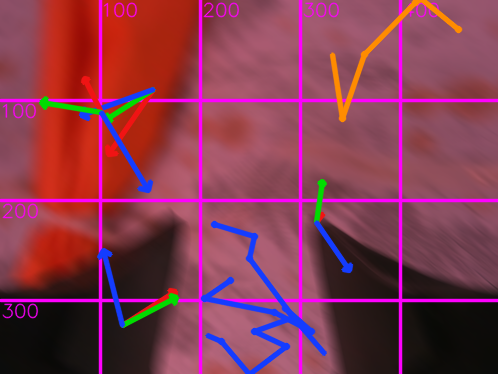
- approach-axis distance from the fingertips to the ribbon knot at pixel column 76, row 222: 86mm.
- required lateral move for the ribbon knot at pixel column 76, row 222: Left.
